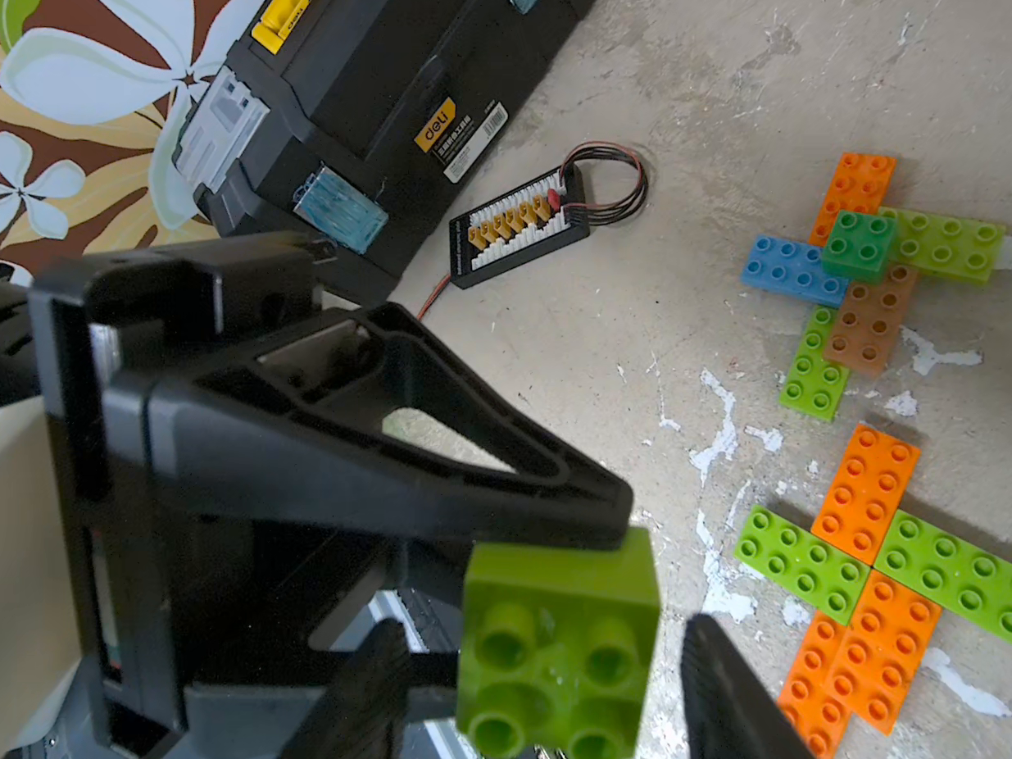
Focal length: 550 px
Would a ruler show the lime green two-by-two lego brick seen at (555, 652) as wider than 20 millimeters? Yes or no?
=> yes
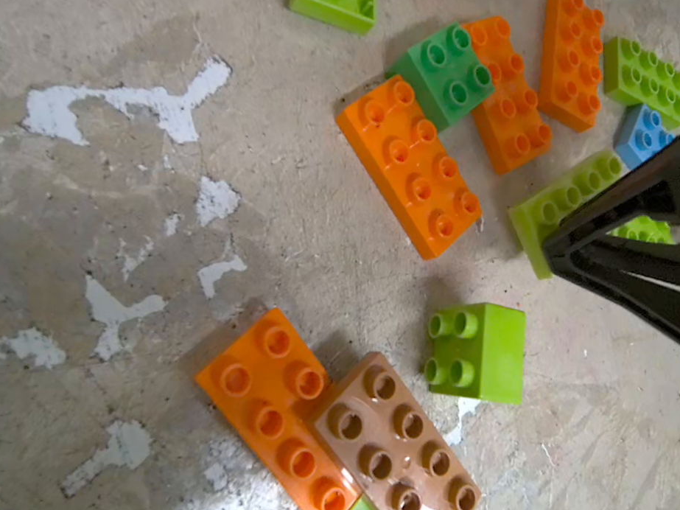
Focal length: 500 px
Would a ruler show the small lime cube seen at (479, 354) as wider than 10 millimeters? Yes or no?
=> yes
